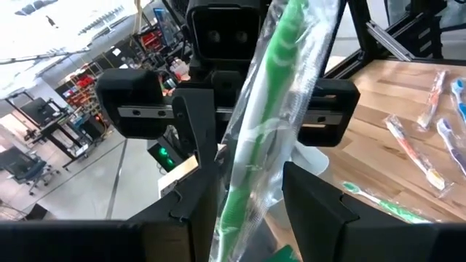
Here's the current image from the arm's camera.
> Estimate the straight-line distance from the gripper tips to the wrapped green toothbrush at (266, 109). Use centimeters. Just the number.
3.1
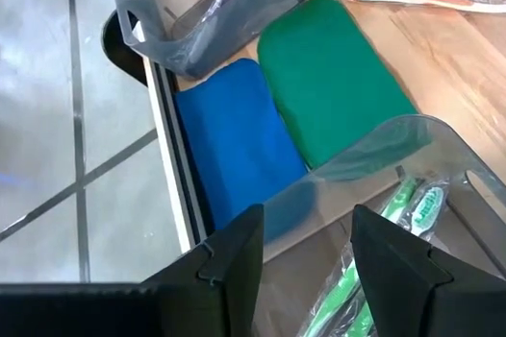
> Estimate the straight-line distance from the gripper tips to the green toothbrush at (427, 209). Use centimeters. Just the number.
13.0
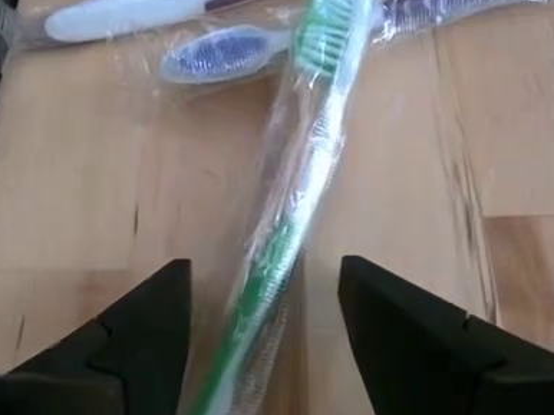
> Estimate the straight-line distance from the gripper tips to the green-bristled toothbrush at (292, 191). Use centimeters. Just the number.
2.0
